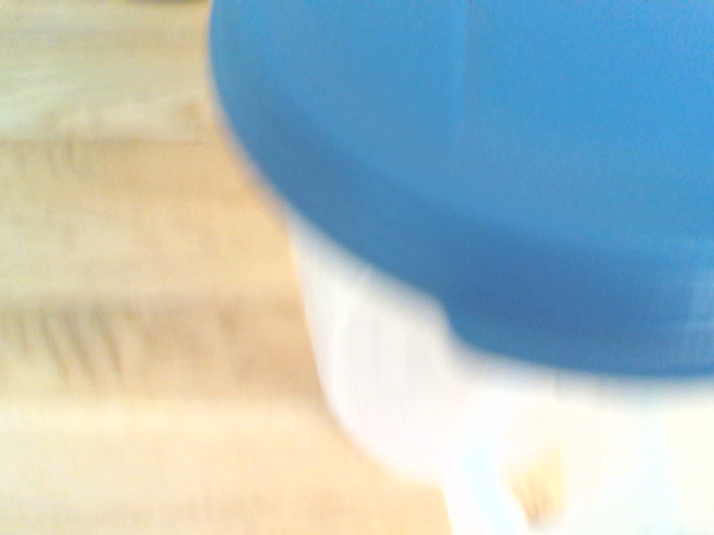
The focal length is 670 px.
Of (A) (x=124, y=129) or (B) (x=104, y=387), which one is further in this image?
(A) (x=124, y=129)

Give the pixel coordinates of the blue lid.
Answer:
[470, 168]

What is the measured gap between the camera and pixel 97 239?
0.33m

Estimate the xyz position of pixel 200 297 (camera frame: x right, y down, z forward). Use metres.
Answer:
(-0.073, 0.017, 0.313)

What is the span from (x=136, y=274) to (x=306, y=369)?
0.09 m

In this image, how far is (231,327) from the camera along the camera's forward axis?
30.7 centimetres

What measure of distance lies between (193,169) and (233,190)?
0.076 feet

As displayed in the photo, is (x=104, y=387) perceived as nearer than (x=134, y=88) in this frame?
Yes

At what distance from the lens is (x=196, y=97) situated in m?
0.37

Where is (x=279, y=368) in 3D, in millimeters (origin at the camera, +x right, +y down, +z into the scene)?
(-35, 48, 300)

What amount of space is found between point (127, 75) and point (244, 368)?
0.18 meters

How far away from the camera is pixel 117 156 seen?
0.35m

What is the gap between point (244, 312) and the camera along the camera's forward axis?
311 mm

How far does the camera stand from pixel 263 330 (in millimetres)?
307

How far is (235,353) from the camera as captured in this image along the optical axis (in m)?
0.30

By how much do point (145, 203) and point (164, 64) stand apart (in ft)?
0.29

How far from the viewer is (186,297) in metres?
0.31
